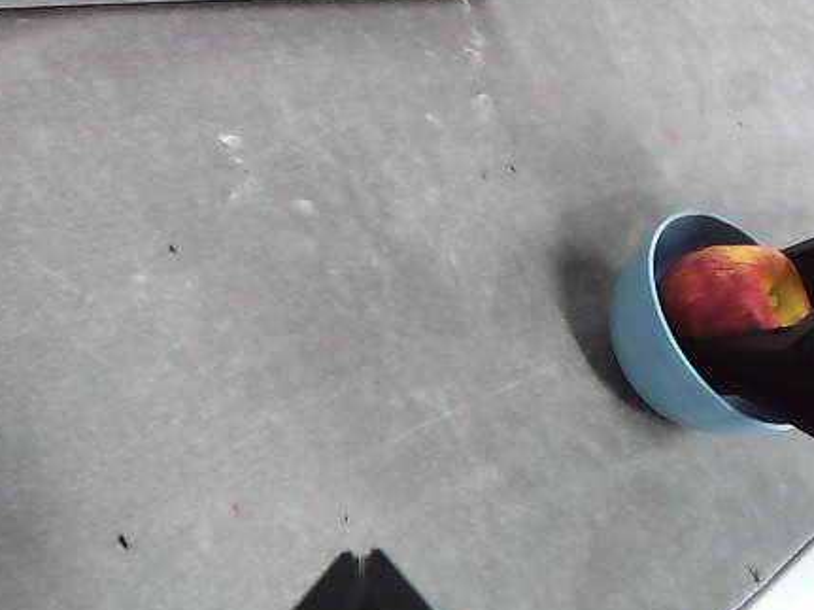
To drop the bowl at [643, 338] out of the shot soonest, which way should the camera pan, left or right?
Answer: Left
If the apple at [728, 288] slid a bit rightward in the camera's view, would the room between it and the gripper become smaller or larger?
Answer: Larger
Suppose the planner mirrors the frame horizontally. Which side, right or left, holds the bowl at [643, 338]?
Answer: Left
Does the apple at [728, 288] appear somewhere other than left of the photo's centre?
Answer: Yes
